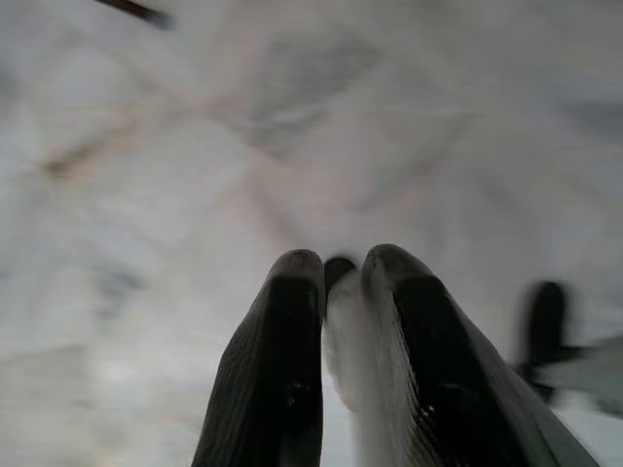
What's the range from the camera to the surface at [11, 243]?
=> About 79.3 cm
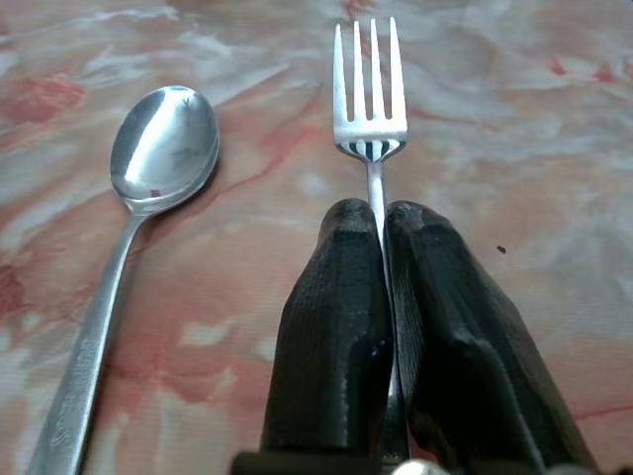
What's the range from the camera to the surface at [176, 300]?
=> About 11.5 cm
